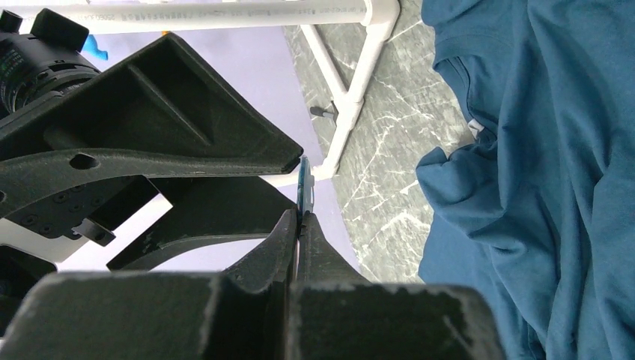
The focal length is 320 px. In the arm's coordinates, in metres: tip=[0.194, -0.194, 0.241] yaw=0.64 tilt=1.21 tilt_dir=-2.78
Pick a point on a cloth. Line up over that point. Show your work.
Cloth: at (539, 187)
Going straight down, the gripper lands at: (614, 140)
Gap right in the image ≈ -0.032 m
Gap up in the image ≈ -0.063 m
Image right, in the arm's axes = (cos(yaw), sin(yaw)) = (cos(0.64), sin(0.64)) = (0.802, 0.597)
Image up, in the arm's axes = (-sin(yaw), cos(yaw)) = (-0.597, 0.802)
Move = gap right · image right + gap up · image up = -0.032 · (0.802, 0.597) + (-0.063) · (-0.597, 0.802) = (0.012, -0.070) m
New position = tip + move = (0.194, -0.194) + (0.012, -0.070) = (0.206, -0.264) m
Distance to move = √(0.012² + (-0.070)²) = 0.071 m
Lined up already (within 0.02 m)? 0.071 ≥ 0.02, so no
